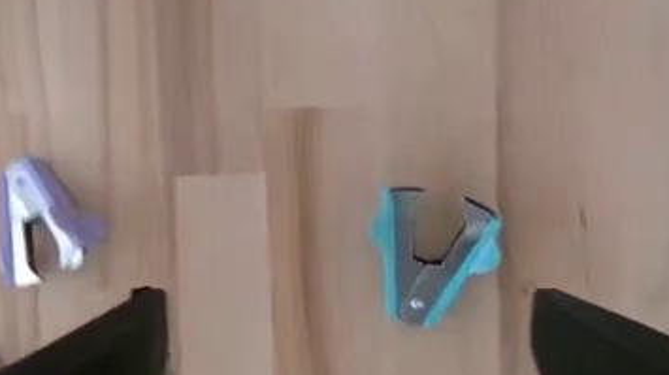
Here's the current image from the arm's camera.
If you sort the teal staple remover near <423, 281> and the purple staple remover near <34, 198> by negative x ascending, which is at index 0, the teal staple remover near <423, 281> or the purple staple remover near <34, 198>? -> The teal staple remover
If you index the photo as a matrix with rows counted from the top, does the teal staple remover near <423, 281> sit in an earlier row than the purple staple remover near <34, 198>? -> No
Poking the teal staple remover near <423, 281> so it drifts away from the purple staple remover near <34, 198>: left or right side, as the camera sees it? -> Left
